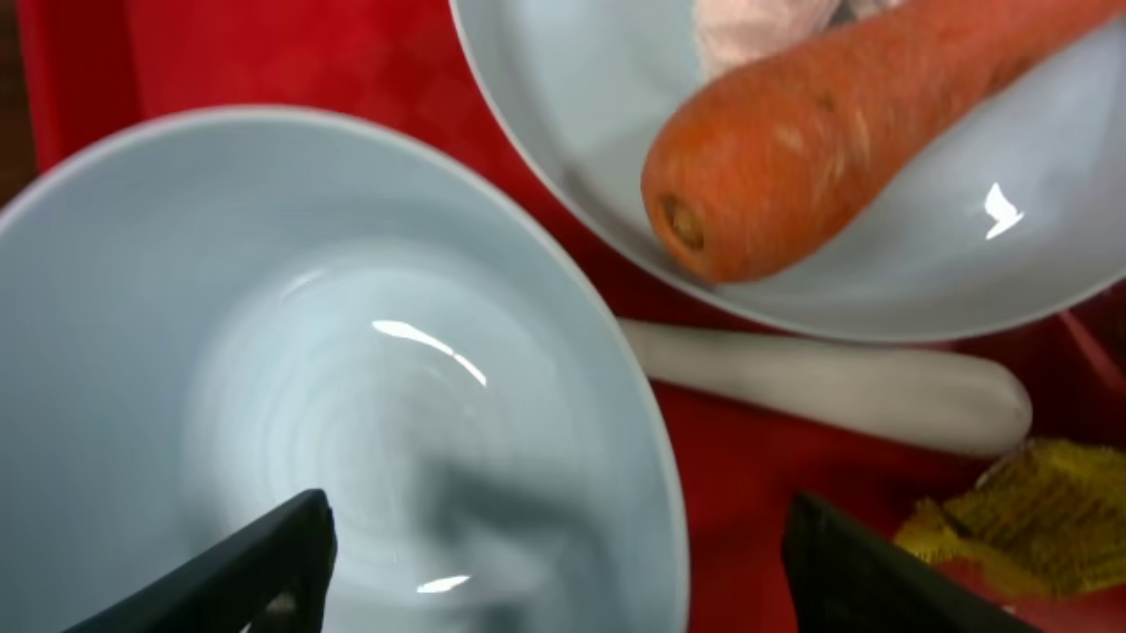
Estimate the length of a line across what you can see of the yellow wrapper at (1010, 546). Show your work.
True size ≈ 2.4 cm
Edges: (1010, 458), (1010, 595)
Size in pixels = 595 - 458 = 137 px
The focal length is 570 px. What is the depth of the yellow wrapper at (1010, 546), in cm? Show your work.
Distance = focal length · true size / size in pixels = 570 · 2.4 / 137 = 10.0 cm
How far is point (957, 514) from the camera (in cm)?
10.2
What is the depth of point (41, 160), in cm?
12.5
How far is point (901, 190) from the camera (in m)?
0.137
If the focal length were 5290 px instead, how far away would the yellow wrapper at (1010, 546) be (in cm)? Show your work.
Distance = focal length · true size / size in pixels = 5290 · 2.4 / 137 = 92.7 cm
